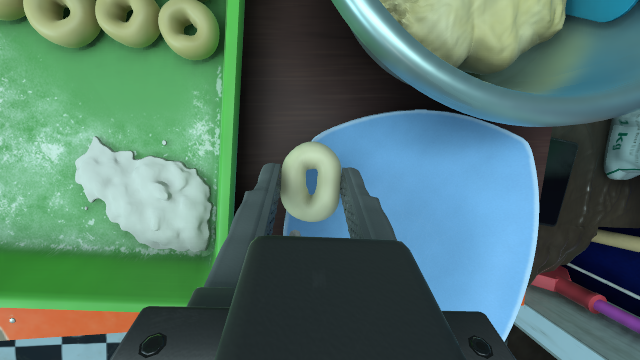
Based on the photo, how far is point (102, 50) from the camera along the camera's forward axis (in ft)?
0.785

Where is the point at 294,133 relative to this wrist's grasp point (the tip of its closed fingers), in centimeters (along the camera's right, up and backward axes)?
(-2.0, 4.5, -9.5)

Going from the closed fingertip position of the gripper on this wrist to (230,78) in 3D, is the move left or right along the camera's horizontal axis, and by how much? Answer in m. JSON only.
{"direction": "left", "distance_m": 0.062}

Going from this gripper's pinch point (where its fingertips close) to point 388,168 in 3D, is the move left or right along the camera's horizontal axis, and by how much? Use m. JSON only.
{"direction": "right", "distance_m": 0.077}

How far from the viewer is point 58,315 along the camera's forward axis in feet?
0.875

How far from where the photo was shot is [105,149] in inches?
9.64

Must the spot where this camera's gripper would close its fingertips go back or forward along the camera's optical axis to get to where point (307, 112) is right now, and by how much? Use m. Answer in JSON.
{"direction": "forward", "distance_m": 0.093}

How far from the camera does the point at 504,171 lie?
10.48 inches

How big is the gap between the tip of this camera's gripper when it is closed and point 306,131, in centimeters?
10.7

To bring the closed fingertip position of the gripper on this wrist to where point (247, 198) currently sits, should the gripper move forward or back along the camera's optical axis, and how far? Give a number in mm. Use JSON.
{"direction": "back", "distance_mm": 47}

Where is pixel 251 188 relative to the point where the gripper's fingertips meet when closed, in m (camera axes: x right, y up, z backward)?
(-0.065, -0.011, -0.098)

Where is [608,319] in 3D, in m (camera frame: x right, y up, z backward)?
(0.520, -0.252, -0.468)

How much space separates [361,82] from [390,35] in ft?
0.451

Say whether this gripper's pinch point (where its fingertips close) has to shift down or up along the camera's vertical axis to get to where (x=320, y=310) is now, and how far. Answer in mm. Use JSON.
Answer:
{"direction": "down", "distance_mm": 20}

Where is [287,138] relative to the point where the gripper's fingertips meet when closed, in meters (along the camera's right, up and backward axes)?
(-0.027, 0.040, -0.095)

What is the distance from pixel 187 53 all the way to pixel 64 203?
7.44 inches

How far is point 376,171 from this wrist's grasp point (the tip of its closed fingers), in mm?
119

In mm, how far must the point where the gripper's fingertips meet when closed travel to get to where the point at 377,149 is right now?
115

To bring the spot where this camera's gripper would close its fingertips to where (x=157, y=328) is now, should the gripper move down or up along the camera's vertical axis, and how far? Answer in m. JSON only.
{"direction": "down", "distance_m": 0.033}

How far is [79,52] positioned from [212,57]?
119mm
